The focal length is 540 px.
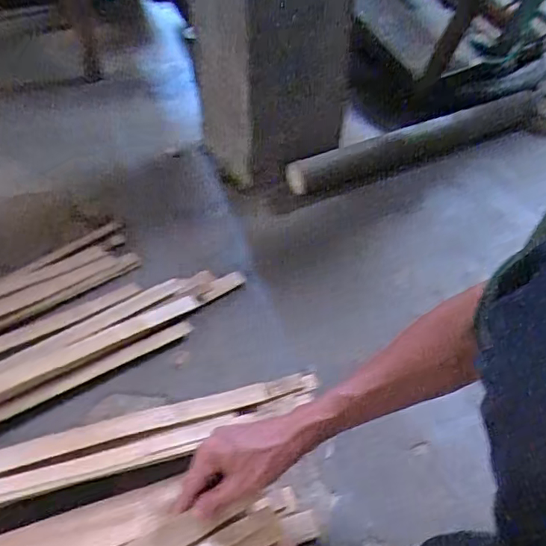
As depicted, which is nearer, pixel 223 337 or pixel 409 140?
pixel 223 337

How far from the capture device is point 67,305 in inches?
29.85

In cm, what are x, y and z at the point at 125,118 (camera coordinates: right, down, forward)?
(-29.8, -31.3, 110.1)

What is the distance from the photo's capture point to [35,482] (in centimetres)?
54.7

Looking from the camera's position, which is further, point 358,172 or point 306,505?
point 358,172

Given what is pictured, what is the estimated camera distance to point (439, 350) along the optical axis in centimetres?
48.0

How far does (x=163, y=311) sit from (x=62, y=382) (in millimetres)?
152

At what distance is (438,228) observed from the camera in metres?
0.885

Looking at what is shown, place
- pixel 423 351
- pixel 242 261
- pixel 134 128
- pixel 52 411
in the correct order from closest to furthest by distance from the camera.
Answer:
pixel 423 351 → pixel 52 411 → pixel 242 261 → pixel 134 128

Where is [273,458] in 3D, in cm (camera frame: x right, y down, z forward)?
(0.0, 16.6, 48.5)

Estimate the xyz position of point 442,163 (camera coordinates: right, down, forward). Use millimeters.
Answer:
(315, -204, 1004)

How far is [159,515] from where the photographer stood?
0.541 meters

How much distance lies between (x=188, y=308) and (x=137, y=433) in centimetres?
19.6

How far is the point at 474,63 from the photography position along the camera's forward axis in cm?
107.7

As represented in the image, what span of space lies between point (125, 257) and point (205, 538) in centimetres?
44.7

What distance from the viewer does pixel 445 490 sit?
1.853ft

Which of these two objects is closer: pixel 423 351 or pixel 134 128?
pixel 423 351

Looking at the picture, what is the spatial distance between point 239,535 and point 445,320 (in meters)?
0.284

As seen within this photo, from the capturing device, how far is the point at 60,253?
0.814m

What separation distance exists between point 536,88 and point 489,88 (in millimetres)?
133

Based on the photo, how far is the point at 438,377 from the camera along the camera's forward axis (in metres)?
0.480

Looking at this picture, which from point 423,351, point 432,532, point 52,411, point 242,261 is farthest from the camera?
point 242,261

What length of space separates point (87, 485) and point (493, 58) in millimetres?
1062
